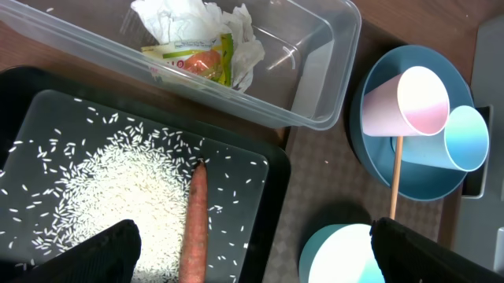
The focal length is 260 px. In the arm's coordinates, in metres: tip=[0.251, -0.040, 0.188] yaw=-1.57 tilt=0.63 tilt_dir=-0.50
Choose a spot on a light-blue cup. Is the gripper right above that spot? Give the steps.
Light-blue cup: pixel (457, 145)
Where the gripper would land: (195, 188)
Error right in the image ≈ 0.318 m
Error up in the image ≈ 0.050 m
Image right, in the arm's axes = (cos(yaw), sin(yaw)) = (cos(-1.57), sin(-1.57)) = (0.001, -1.000)
Image up, in the arm's axes = (-sin(yaw), cos(yaw)) = (1.000, 0.001)
Move = error right * image right + error up * image up = 0.318 * (0.001, -1.000) + 0.050 * (1.000, 0.001) = (0.050, -0.318) m
New position = tip + move = (0.251, -0.040) + (0.050, -0.318) = (0.301, -0.358) m
Distance to move = sqrt(0.050^2 + (-0.318)^2) = 0.322 m
Lined up (within 0.02 m)? 0.322 >= 0.02, so no
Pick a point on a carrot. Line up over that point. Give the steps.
Carrot: pixel (193, 258)
Where the gripper would land: (195, 188)
Error right in the image ≈ -0.001 m
Error up in the image ≈ -0.068 m
Image right, in the arm's axes = (cos(yaw), sin(yaw)) = (cos(-1.57), sin(-1.57)) = (0.001, -1.000)
Image up, in the arm's axes = (-sin(yaw), cos(yaw)) = (1.000, 0.001)
Move = error right * image right + error up * image up = -0.001 * (0.001, -1.000) + (-0.068) * (1.000, 0.001) = (-0.068, 0.001) m
New position = tip + move = (0.251, -0.040) + (-0.068, 0.001) = (0.183, -0.039) m
Distance to move = sqrt((-0.068)^2 + 0.001^2) = 0.068 m
Already lined up (within 0.02 m)? 0.068 >= 0.02, so no
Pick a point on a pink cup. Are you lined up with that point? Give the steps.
Pink cup: pixel (394, 99)
Where the gripper would land: (195, 188)
Error right in the image ≈ 0.199 m
Error up in the image ≈ 0.095 m
Image right, in the arm's axes = (cos(yaw), sin(yaw)) = (cos(-1.57), sin(-1.57)) = (0.001, -1.000)
Image up, in the arm's axes = (-sin(yaw), cos(yaw)) = (1.000, 0.001)
Move = error right * image right + error up * image up = 0.199 * (0.001, -1.000) + 0.095 * (1.000, 0.001) = (0.095, -0.199) m
New position = tip + move = (0.251, -0.040) + (0.095, -0.199) = (0.346, -0.239) m
Distance to move = sqrt(0.095^2 + (-0.199)^2) = 0.221 m
Lined up (within 0.02 m)? 0.221 >= 0.02, so no
